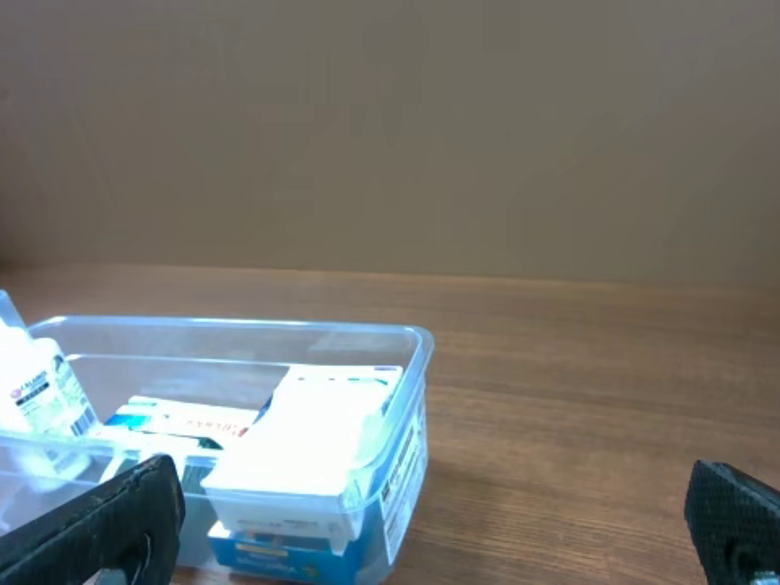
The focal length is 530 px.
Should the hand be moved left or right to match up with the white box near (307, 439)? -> Left
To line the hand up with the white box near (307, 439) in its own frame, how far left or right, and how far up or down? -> 76 millimeters to the left, 117 millimeters down
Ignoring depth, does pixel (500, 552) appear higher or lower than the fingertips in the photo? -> Lower
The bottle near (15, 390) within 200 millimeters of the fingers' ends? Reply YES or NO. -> NO
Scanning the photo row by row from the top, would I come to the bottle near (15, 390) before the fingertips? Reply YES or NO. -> YES
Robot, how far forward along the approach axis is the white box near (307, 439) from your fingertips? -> 150 millimeters
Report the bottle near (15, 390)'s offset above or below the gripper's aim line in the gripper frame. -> 125 millimeters down
